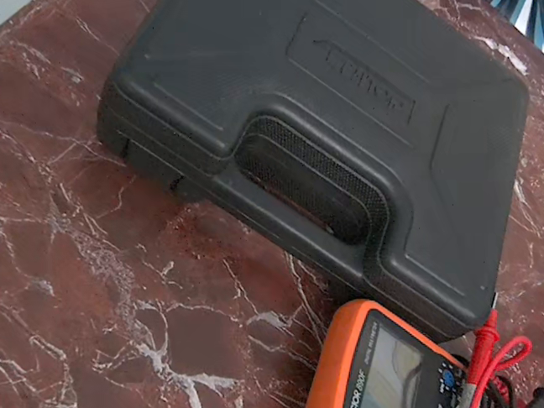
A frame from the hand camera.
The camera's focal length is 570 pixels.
### Let's figure out how wide the black case is. Give it in inches.
About 8.8 inches

